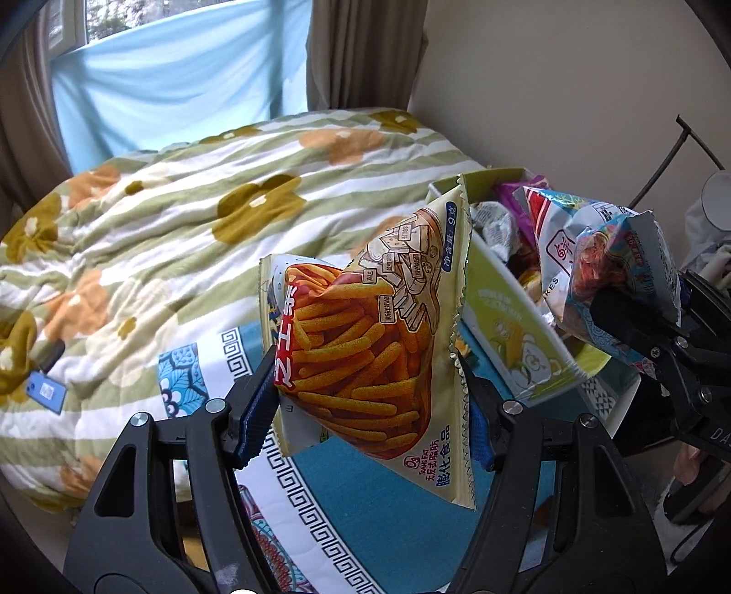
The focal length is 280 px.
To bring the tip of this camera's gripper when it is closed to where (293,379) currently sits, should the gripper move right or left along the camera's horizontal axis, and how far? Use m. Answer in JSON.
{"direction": "left", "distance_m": 0.022}

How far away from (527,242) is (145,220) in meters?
0.878

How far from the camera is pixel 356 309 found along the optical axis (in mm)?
82

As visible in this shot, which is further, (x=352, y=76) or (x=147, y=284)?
(x=352, y=76)

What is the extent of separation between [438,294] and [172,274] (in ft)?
2.116

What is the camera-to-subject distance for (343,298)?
0.277 ft

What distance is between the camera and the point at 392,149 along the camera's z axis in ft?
2.967

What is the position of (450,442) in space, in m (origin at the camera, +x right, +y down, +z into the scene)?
(0.028, 0.053, 0.077)

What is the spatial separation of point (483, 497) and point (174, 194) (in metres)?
0.931

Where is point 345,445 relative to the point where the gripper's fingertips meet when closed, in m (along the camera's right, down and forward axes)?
(-0.021, 0.141, 0.128)

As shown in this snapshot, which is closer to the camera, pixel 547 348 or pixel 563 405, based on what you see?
pixel 547 348

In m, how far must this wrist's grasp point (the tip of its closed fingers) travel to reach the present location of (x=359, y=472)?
0.201

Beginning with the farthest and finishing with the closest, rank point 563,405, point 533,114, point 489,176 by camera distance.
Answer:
point 533,114 > point 489,176 > point 563,405

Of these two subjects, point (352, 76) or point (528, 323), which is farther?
point (352, 76)

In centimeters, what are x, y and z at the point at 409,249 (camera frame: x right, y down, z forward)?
(1.4, -0.9, 8.7)

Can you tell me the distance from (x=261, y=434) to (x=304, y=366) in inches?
1.07

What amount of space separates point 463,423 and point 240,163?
2.904 ft

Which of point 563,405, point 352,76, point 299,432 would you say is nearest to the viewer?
point 299,432

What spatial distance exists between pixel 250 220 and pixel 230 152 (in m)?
0.349

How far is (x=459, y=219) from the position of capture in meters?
0.091

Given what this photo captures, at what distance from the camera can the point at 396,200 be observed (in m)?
0.756

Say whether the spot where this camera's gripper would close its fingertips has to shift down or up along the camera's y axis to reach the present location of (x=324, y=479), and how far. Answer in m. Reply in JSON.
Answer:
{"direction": "down", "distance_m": 0.171}

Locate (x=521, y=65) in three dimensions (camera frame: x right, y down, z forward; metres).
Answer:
(0.558, -0.764, 0.670)

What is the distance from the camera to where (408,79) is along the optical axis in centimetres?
114.4

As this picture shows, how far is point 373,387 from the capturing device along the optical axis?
0.078m

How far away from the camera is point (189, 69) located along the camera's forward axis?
75.1 cm

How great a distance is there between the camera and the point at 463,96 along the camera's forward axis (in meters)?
0.966
